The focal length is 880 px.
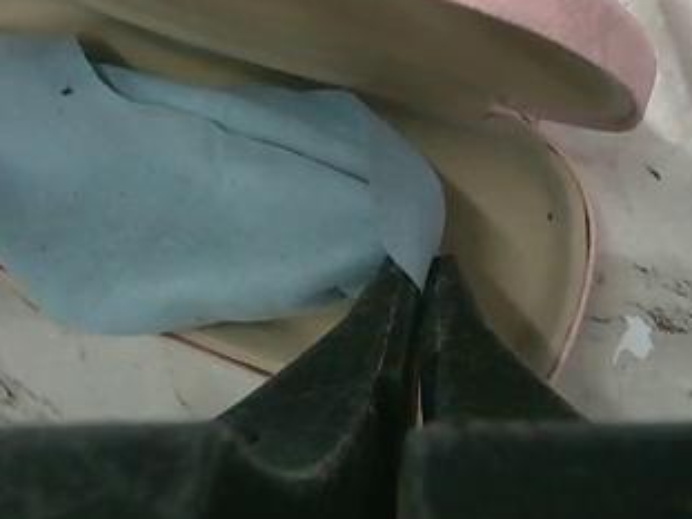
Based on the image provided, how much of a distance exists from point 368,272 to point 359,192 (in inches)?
0.55

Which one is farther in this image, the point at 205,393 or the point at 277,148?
the point at 205,393

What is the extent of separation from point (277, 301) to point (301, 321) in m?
0.012

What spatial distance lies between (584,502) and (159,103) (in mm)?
141

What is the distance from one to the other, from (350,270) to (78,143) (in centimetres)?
5.7

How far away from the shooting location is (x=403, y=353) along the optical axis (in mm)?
102

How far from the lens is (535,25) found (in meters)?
0.086

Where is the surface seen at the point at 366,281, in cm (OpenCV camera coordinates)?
(0.4, 0.4, 15.2)

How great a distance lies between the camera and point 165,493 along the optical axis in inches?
1.45

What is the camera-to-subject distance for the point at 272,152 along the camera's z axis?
15.2 cm

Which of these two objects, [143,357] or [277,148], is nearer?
[277,148]

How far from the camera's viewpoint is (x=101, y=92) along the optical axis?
16.4 cm

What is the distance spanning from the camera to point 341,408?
0.086m

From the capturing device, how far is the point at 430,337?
0.347 feet

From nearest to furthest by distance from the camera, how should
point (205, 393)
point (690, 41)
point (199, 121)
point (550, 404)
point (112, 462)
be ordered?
point (112, 462), point (550, 404), point (690, 41), point (199, 121), point (205, 393)

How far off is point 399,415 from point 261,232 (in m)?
0.072

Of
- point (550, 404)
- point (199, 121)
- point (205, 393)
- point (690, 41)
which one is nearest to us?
point (550, 404)

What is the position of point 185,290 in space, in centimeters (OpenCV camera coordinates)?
(-2.8, 0.5, 15.9)

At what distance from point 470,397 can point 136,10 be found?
10.7 centimetres

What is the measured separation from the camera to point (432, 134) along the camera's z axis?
161 mm

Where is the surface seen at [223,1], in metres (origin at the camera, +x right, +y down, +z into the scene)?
(-0.021, -0.044, 0.149)

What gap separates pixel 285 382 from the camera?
0.095 meters

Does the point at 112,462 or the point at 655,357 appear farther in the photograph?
the point at 655,357
